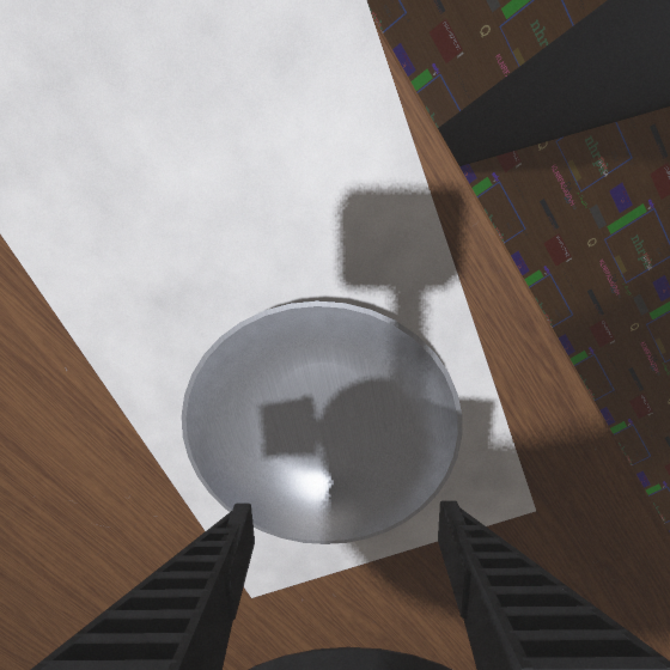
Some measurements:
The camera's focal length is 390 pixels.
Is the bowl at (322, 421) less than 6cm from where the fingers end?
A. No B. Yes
A
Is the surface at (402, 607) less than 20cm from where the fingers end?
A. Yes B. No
B
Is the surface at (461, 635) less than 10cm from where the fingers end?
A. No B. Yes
A
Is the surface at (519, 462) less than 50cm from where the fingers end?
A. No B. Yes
B
